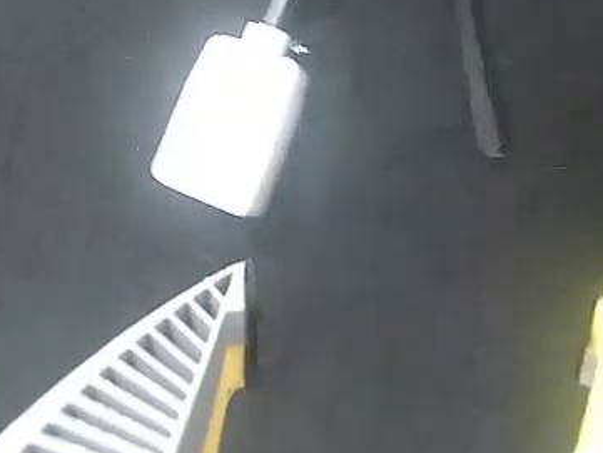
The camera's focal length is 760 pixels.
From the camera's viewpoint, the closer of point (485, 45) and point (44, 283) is point (485, 45).
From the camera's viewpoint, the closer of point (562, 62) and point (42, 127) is point (562, 62).
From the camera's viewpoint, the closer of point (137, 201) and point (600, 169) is point (600, 169).
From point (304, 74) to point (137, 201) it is 0.07 metres.
